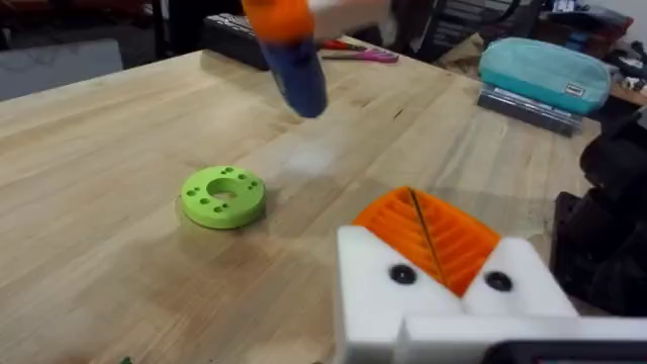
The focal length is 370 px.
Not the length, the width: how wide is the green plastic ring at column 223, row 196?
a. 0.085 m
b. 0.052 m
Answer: a.
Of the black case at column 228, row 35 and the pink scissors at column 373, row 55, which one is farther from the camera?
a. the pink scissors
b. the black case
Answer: a.
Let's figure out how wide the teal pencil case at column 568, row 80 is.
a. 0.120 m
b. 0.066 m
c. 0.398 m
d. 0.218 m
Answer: a.
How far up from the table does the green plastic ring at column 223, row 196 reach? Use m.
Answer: 0.021 m
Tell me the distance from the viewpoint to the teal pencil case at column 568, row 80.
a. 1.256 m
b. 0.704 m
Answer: b.
